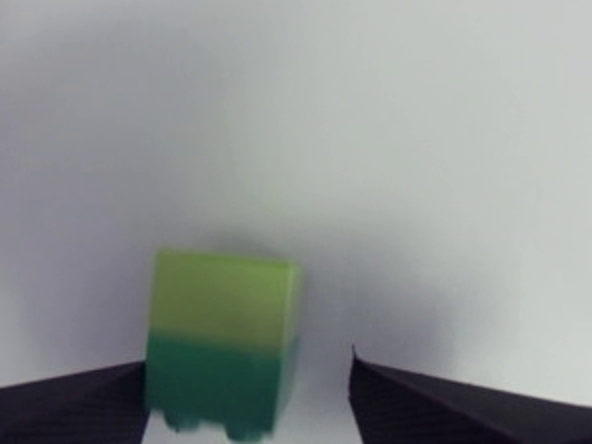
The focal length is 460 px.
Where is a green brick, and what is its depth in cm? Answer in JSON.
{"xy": [221, 341], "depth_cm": 10.3}
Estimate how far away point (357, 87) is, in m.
0.135
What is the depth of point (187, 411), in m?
0.103
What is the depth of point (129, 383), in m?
0.106
